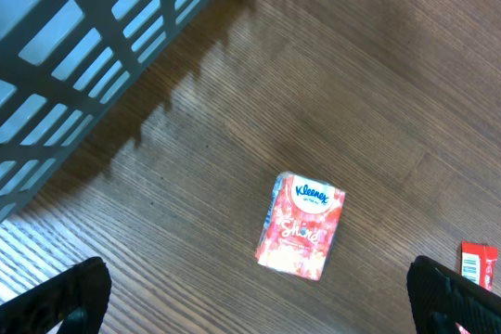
Operator: What is the lateral distance, with direction, from the gripper tips to the red Kleenex tissue pack @ (x=308, y=200)? In meters, please. Answer in a sentence.
Robot: It comes to 0.038 m to the right.
Operator: What's the z-distance of the red-and-white packet @ (x=479, y=254) from the camera? In meters, please. Answer in a sentence.
Robot: I'd say 0.286 m.
Operator: Give me the side offset to the red-and-white packet @ (x=479, y=254), measured from the fingertips. In meters, please. Tell me briefly.
Robot: Just about 0.210 m to the right.
Operator: Along the gripper's forward direction, how far do the fingertips have left to the red Kleenex tissue pack @ (x=308, y=200)? In meters, please. Tell me briefly.
Robot: About 0.130 m.
